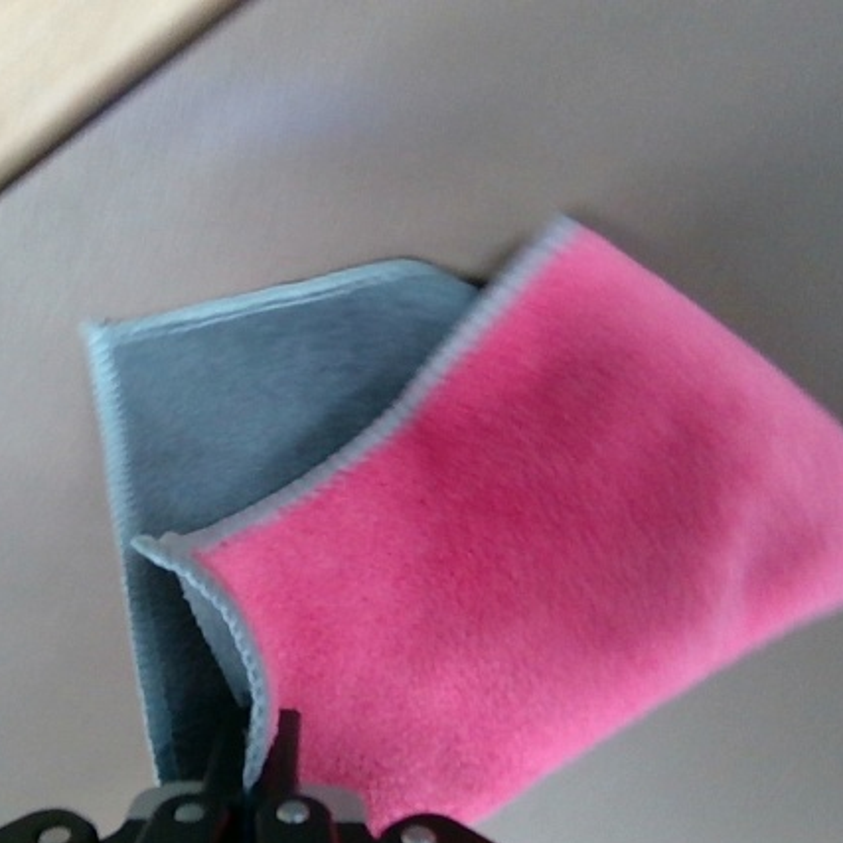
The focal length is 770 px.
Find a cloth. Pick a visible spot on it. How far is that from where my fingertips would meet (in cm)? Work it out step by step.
Where the fingertips would meet: pixel (264, 755), depth ≈ 16.4 cm
Cloth: pixel (597, 502), depth ≈ 19.3 cm
Forward = object depth - fingertip depth = 19.3 - 16.4 = 2.9 cm
Right of the fingertips ≈ 8.2 cm
Down from the fingertips ≈ -5.3 cm
Total distance = sqrt(forward^2 + right^2 + down^2) = sqrt(2.9^2 + 8.2^2 + (-5.3)^2) = 10.2 cm
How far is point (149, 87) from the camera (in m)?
0.184
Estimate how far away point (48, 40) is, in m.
0.171
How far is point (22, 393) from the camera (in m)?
0.217
